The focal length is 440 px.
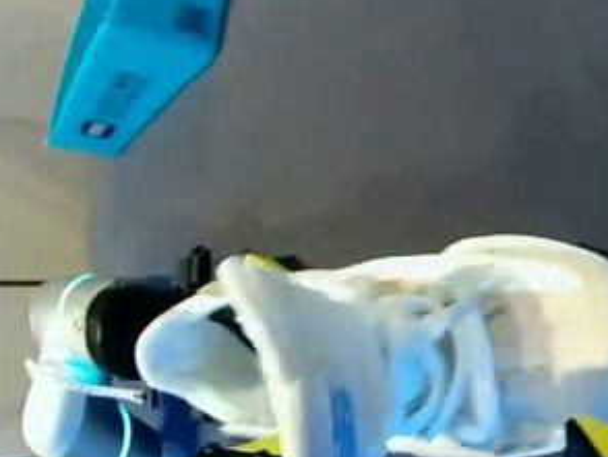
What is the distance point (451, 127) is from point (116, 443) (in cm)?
43.3

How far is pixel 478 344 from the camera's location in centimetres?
13.7

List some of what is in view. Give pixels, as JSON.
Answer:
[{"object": "tongue", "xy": [311, 414]}]

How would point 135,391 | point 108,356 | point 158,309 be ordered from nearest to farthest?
point 108,356, point 158,309, point 135,391

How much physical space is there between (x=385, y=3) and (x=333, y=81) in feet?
0.23

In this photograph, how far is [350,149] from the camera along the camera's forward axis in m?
0.29

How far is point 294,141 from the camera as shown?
339 millimetres

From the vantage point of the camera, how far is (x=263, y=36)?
39.7cm

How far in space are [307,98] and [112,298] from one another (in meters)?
0.21

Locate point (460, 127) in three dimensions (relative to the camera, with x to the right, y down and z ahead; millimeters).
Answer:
(85, -58, 229)

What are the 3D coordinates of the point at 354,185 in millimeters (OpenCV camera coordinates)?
(33, -29, 287)

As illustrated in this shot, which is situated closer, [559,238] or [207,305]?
[559,238]

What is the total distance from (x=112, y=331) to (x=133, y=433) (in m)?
0.20

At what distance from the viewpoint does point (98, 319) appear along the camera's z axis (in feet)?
0.94

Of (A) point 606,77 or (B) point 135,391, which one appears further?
(B) point 135,391

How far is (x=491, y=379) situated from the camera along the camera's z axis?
0.13 metres

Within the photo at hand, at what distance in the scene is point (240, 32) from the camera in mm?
435

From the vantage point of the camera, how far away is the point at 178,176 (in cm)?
50.1
